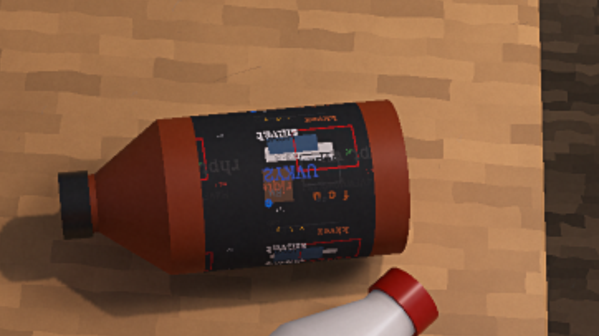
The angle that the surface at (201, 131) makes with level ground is 29 deg.
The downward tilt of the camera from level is 65 deg.
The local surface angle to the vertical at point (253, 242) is 25 deg.
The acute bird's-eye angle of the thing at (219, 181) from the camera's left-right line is 8 deg.
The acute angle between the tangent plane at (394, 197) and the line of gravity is 52 deg.
